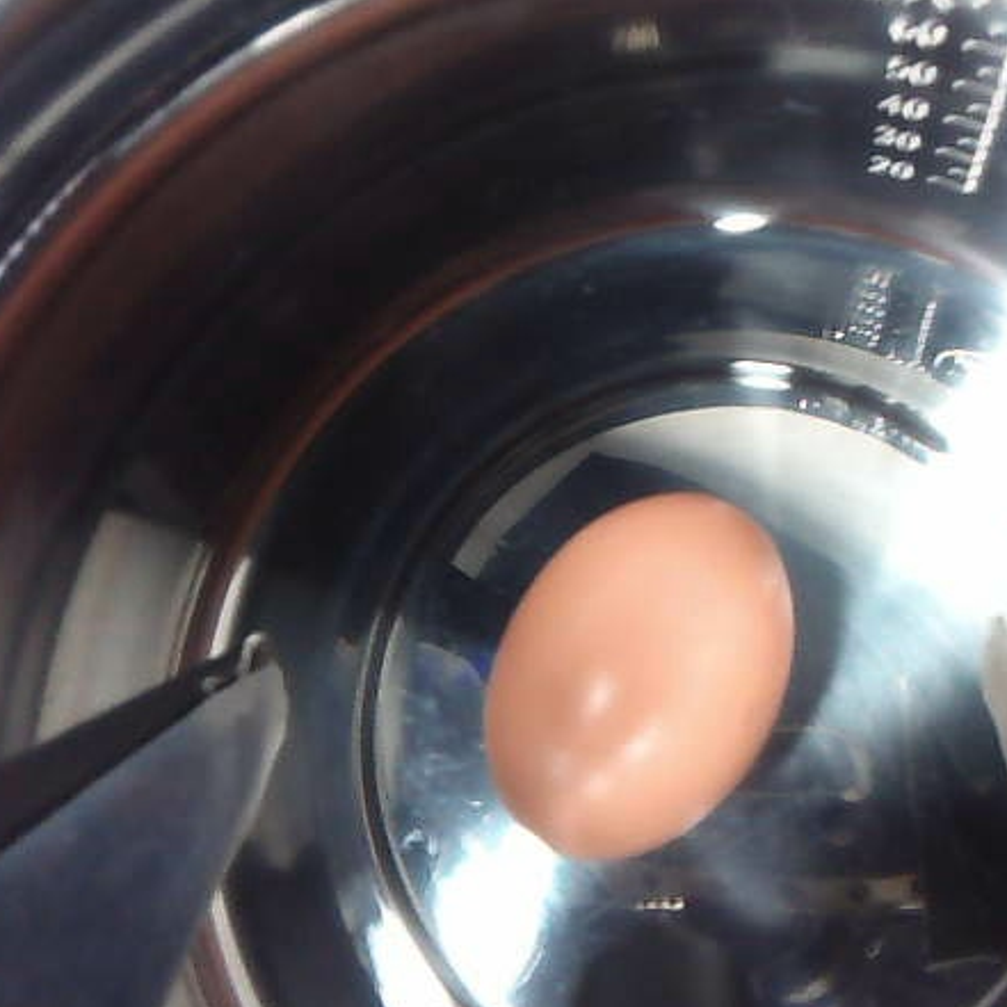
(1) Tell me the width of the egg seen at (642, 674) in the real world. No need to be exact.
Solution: 4cm.
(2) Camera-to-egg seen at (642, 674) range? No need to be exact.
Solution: 14cm.
